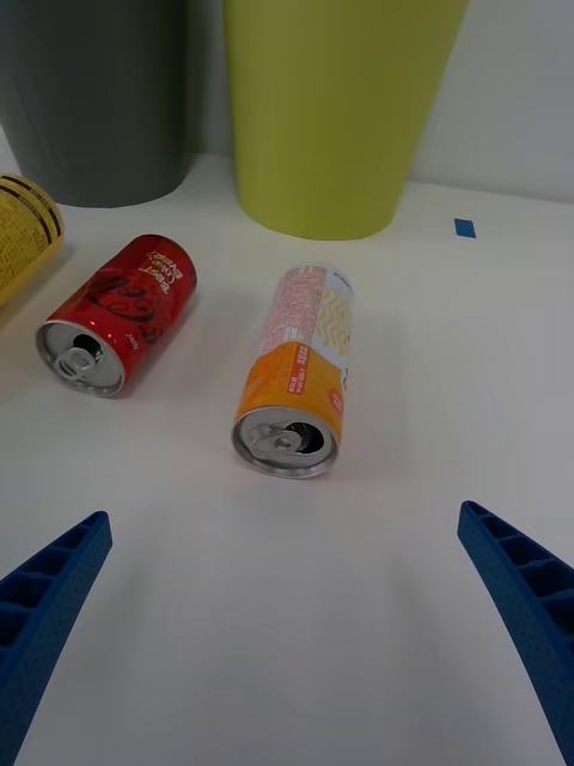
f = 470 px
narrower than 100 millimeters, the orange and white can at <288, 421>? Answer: yes
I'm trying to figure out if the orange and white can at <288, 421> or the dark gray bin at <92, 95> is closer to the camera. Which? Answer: the orange and white can
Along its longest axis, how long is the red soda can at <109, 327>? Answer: 110 millimeters
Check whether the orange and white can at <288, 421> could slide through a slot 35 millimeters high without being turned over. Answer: no
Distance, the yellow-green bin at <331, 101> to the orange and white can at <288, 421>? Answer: 251 millimeters
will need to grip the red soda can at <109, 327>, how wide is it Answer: 51 millimeters
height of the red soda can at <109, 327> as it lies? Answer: 51 millimeters
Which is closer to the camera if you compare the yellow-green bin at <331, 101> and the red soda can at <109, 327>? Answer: the red soda can
